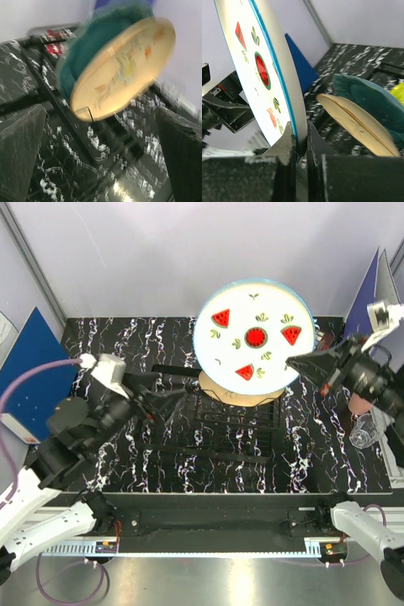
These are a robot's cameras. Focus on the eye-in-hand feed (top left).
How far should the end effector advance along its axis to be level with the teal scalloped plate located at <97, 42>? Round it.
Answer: 6 in
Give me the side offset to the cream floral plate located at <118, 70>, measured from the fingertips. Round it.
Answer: 1 in right
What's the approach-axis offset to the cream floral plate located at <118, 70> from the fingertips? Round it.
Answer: 6 in
